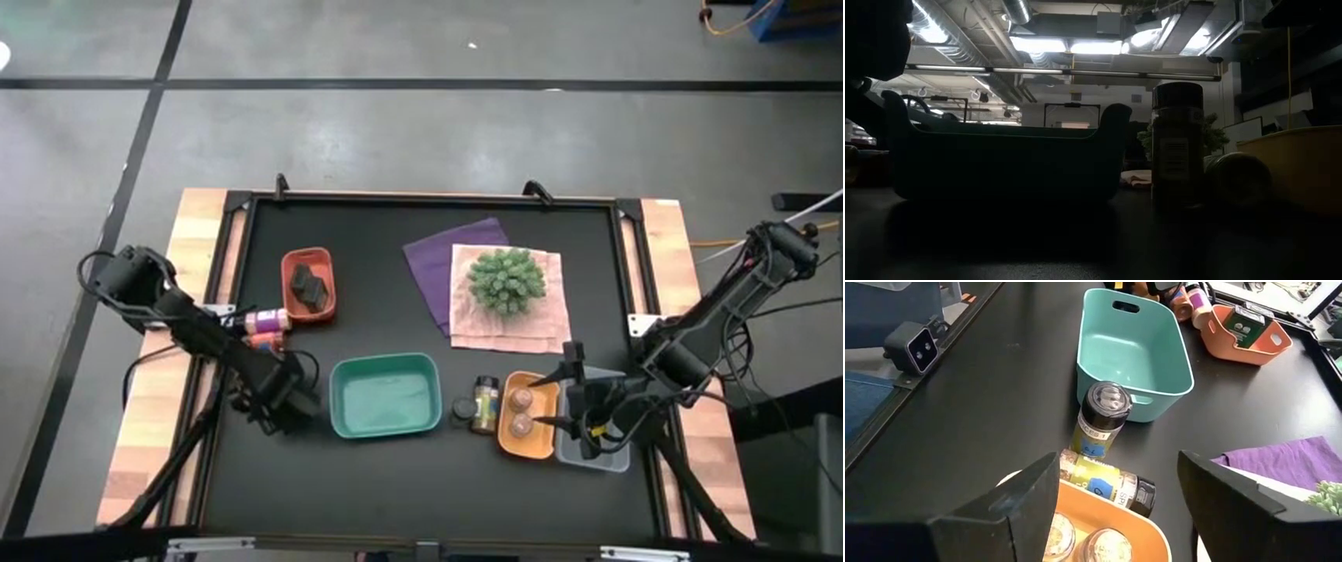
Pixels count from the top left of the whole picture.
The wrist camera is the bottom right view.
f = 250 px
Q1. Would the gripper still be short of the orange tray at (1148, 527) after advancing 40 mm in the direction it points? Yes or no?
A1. yes

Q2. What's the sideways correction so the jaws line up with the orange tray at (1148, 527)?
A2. right by 3.7 cm

